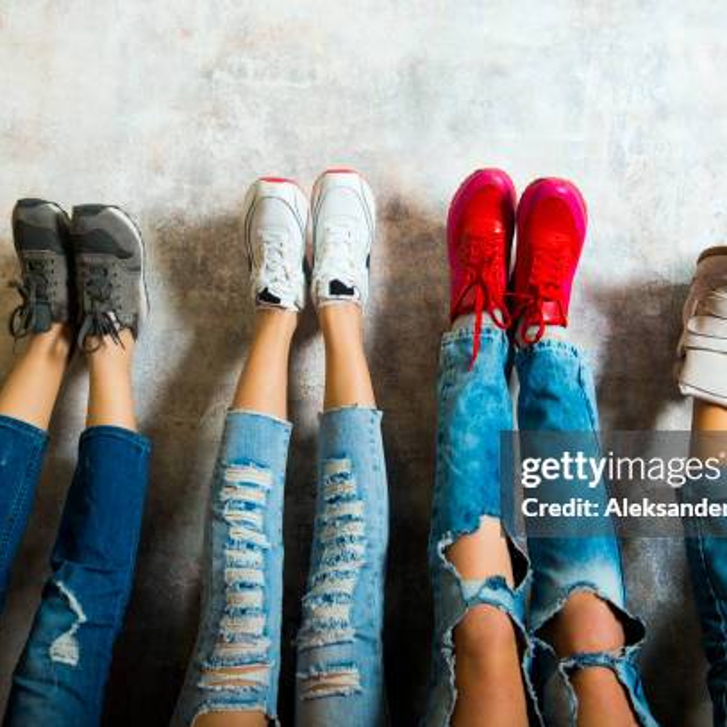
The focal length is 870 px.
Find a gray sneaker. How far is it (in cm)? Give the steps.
Location: (108, 272)
Edges: (100, 204), (118, 343)
Span in pixels = sqrt((118 - 100)^2 + (343 - 204)^2) = 140 px
True span: about 19.9 cm
Depth = focal length * true span / span in pixels = 870 * 19.9 / 140 = 123.7 cm
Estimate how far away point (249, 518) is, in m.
1.051
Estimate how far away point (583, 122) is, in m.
1.352
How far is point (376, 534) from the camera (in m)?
1.062
